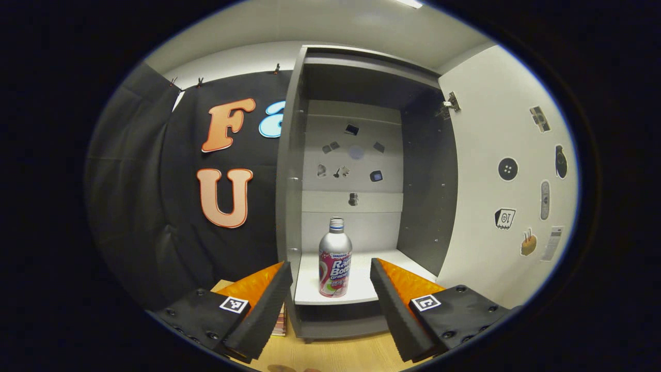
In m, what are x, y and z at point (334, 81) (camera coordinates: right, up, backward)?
(0.011, 0.341, -0.378)

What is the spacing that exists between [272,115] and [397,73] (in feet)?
1.972

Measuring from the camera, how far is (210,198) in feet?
2.191

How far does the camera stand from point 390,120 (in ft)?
1.846

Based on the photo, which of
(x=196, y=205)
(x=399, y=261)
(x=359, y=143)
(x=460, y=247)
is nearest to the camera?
(x=460, y=247)

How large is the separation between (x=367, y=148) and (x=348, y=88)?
0.246 meters

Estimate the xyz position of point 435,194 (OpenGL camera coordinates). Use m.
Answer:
(0.281, -0.018, -0.383)

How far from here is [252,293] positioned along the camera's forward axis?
83 millimetres

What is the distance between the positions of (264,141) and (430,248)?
78.7cm

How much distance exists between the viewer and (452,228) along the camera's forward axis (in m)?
0.304

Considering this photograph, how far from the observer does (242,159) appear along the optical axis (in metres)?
0.676

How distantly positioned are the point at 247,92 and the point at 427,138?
0.895 m

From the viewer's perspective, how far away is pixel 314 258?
0.478 m

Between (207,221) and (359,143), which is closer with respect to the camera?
(359,143)

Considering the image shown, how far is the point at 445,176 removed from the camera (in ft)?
1.143

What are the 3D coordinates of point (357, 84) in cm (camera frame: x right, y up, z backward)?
(7.7, 34.0, -38.8)

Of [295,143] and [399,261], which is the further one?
[399,261]

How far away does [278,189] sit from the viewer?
237mm

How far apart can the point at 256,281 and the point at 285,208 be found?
14.9cm

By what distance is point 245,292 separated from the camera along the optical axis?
83 millimetres

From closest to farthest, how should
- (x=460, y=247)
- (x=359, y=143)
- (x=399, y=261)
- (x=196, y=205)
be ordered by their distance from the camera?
(x=460, y=247), (x=399, y=261), (x=359, y=143), (x=196, y=205)

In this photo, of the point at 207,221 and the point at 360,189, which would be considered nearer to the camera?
the point at 360,189

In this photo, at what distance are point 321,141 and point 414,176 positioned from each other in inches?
13.28
